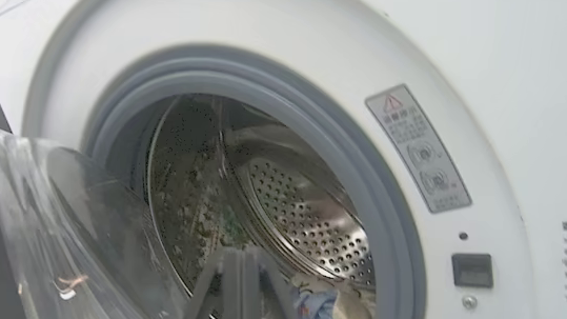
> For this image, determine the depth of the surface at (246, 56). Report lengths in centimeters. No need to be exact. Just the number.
37
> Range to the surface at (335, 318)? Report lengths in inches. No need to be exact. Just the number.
20
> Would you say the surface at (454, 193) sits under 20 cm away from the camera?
No.
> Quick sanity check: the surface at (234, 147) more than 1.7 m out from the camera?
No.
